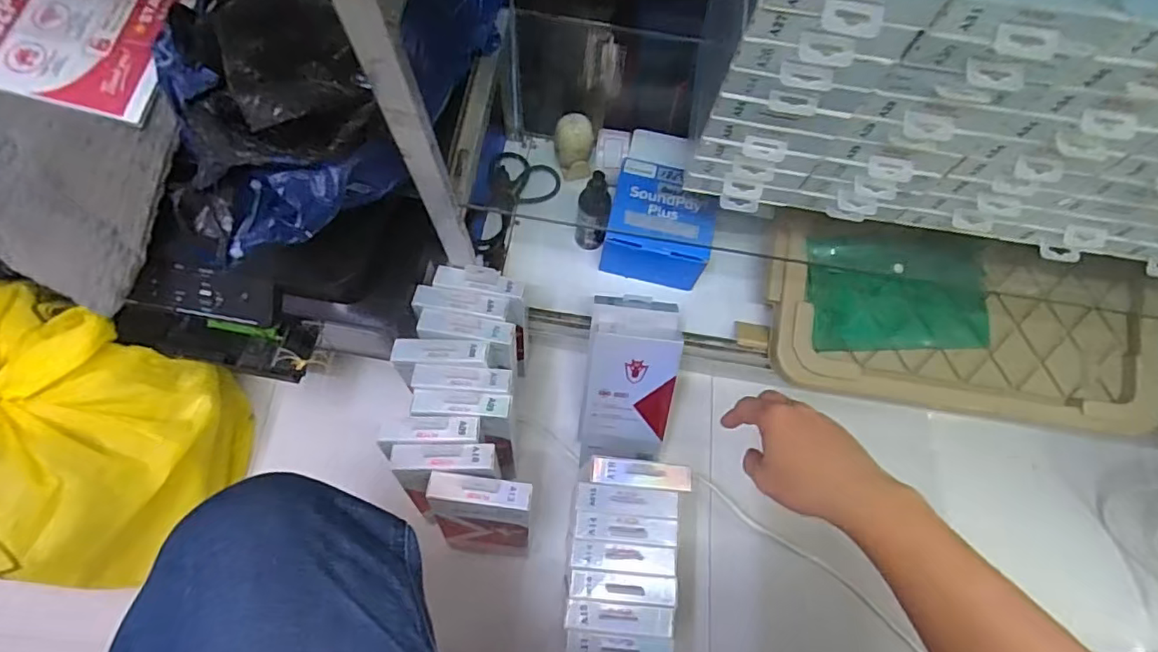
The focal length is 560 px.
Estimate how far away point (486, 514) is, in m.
0.60
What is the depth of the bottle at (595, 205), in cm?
70.2
